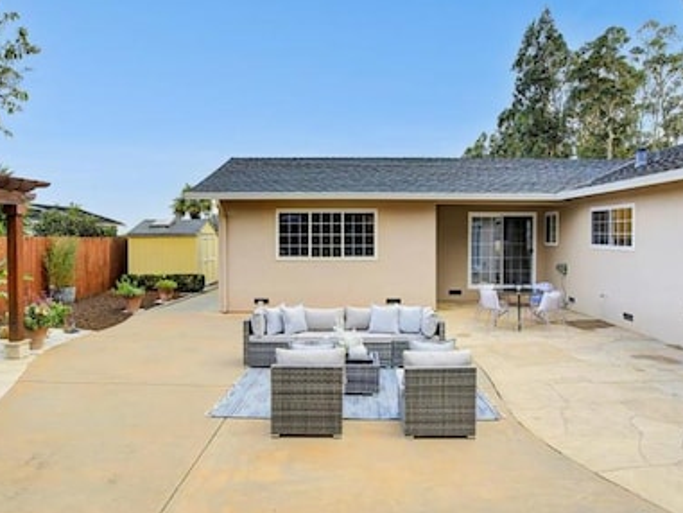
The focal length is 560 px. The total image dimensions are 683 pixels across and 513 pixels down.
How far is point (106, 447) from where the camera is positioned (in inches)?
203

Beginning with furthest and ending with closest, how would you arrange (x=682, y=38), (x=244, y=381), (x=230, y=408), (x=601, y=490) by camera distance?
(x=682, y=38), (x=244, y=381), (x=230, y=408), (x=601, y=490)

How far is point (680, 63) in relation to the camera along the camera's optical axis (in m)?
28.4

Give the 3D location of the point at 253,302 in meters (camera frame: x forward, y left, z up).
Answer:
(13.76, 2.14, -1.11)

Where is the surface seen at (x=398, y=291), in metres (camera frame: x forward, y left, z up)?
(13.74, -1.41, -0.85)

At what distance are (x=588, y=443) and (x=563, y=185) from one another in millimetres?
10053

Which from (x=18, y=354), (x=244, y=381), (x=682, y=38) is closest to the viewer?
(x=244, y=381)

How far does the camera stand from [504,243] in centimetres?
1573

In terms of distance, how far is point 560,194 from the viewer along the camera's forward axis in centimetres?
1333

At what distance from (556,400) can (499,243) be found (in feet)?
31.4

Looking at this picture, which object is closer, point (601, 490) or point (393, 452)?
point (601, 490)

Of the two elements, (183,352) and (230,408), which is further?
(183,352)

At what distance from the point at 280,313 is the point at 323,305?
4834 mm

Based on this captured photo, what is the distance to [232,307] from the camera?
1371 centimetres

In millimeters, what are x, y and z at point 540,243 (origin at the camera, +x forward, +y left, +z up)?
(15659, -5580, 382)

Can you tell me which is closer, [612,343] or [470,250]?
[612,343]

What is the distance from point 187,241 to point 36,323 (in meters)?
9.96

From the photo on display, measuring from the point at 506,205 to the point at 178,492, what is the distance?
13106 millimetres

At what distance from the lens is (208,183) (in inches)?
540

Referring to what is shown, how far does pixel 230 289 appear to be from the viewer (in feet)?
45.0

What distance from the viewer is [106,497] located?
13.6ft

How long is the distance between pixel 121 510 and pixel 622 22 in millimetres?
32193

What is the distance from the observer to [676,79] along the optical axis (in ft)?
94.0
